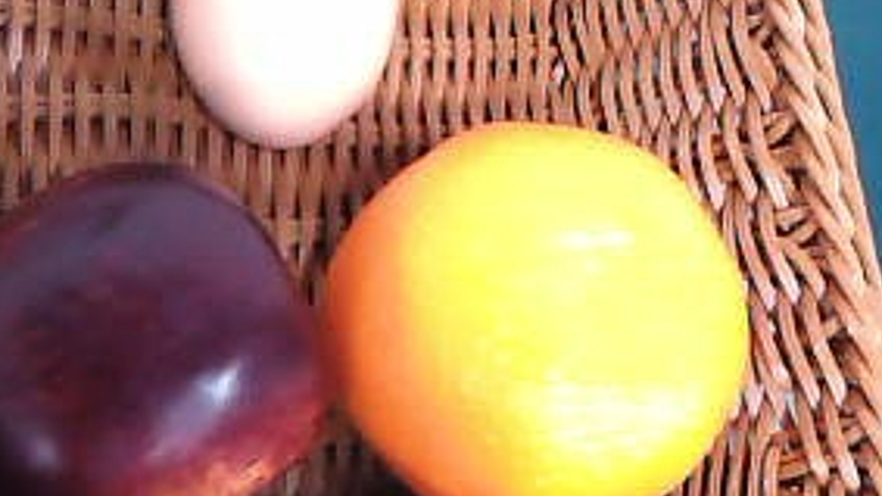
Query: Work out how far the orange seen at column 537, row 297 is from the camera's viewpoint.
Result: ~23.8 cm.
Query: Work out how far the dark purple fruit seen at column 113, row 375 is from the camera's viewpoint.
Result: ~20.8 cm.
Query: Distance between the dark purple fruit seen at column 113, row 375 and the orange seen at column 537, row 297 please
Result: ~7.1 cm.
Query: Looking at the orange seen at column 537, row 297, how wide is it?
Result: ~7.3 cm.
